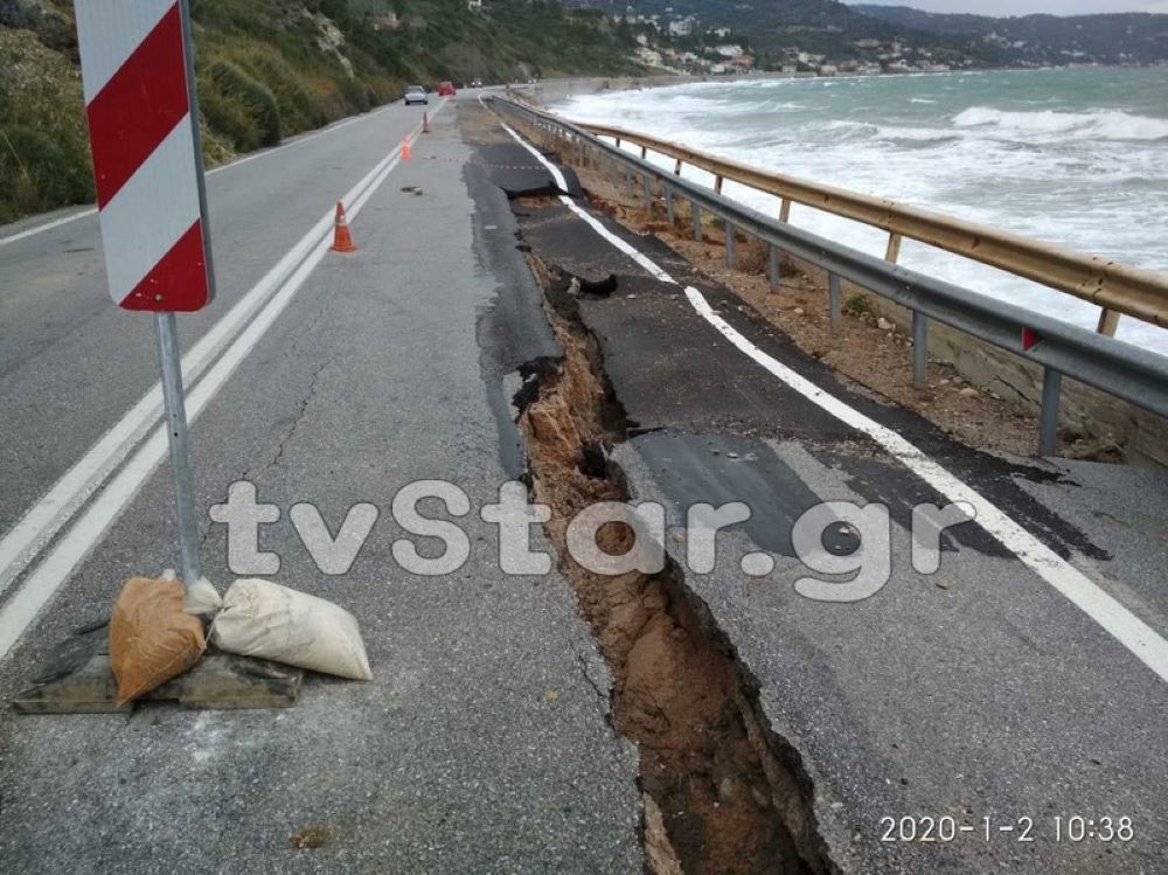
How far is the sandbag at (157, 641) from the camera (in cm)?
273.6
